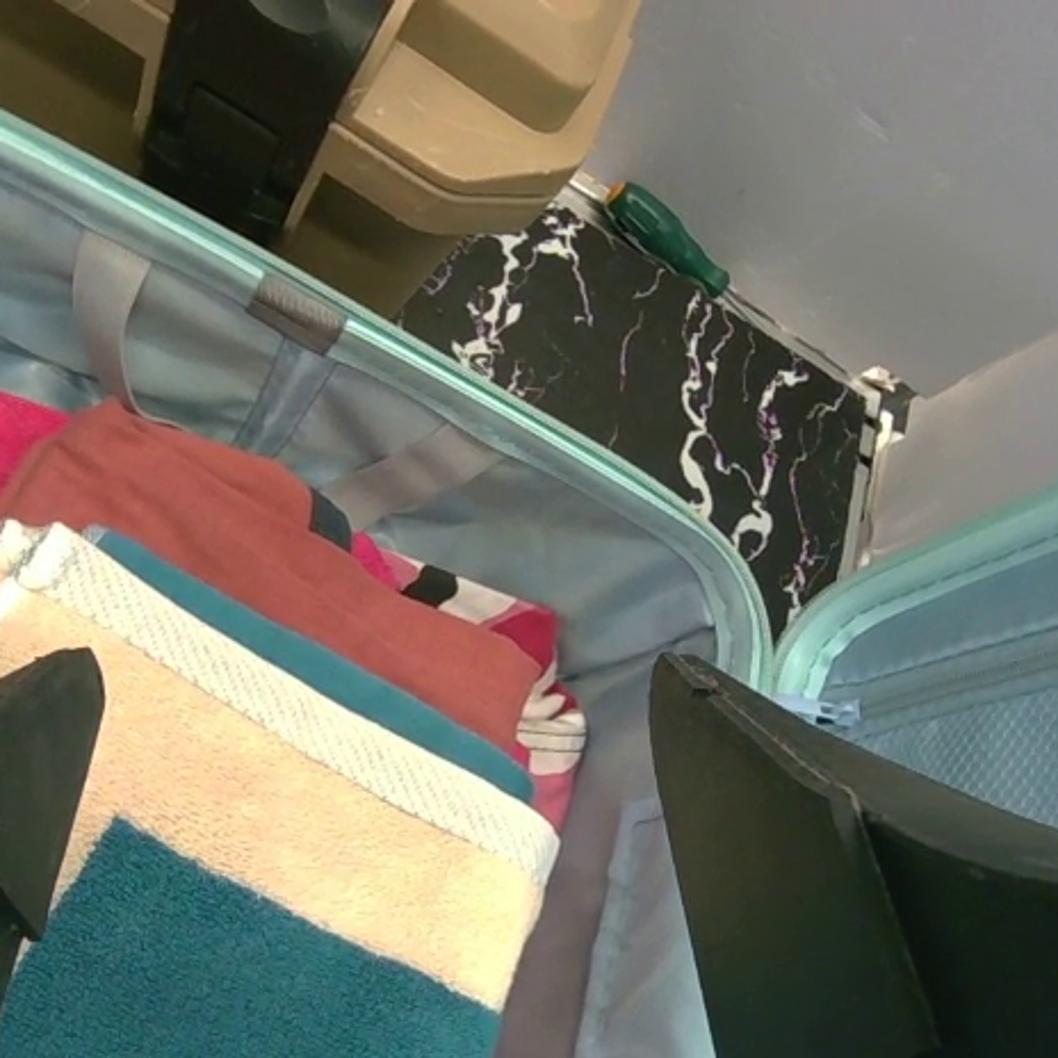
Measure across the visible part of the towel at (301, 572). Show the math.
True size ≈ 18.0 cm
Endpoints: (29, 462), (536, 668)
Size in the image = √((536 - 29)² + (668 - 462)²) = 547 px
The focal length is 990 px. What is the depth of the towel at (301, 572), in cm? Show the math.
Depth = focal length × true size / size in the image = 990 × 18.0 / 547 = 32.6 cm
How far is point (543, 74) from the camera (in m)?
0.273
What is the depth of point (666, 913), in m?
0.330
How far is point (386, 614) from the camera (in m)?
0.330
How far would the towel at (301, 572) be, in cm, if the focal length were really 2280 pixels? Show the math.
Depth = focal length × true size / size in the image = 2280 × 18.0 / 547 = 75.0 cm
